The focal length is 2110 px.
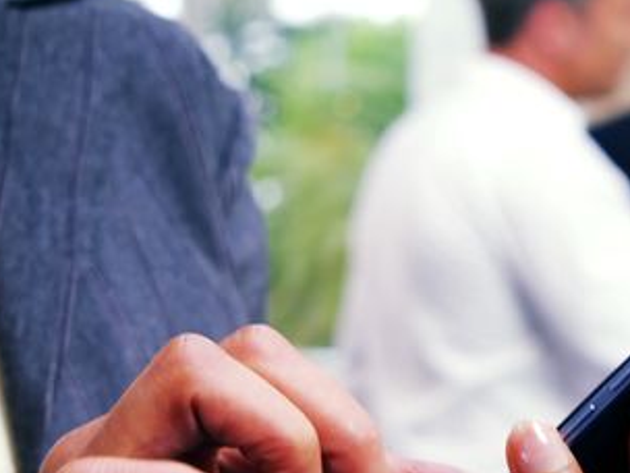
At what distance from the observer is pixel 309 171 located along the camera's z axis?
18.9 ft

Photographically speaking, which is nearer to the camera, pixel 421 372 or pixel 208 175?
pixel 208 175

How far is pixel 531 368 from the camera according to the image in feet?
9.71

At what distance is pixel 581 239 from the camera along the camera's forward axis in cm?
281

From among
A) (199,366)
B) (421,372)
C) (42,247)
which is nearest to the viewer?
(199,366)

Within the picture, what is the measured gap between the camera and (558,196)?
283 centimetres

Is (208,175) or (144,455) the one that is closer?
(144,455)

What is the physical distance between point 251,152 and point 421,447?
182 centimetres

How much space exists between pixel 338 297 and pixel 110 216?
4.63 meters

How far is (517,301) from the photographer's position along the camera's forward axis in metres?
2.91

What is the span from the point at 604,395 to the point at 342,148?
16.6ft

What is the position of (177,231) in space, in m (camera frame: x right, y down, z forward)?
(-0.07, 0.00, 1.11)

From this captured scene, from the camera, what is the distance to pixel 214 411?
783 mm

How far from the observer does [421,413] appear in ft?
9.74

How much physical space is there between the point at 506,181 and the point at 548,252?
0.12 m

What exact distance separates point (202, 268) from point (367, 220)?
1984mm

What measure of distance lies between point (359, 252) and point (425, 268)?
0.20m

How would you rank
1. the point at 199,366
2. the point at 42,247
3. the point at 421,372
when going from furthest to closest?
1. the point at 421,372
2. the point at 42,247
3. the point at 199,366

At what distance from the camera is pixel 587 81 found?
324 centimetres

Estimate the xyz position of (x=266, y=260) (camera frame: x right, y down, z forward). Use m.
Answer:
(-0.03, 0.01, 1.20)

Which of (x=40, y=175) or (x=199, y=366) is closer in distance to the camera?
(x=199, y=366)

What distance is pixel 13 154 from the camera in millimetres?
1053

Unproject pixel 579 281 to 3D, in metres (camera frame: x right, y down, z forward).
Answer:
(0.35, 0.06, 2.80)
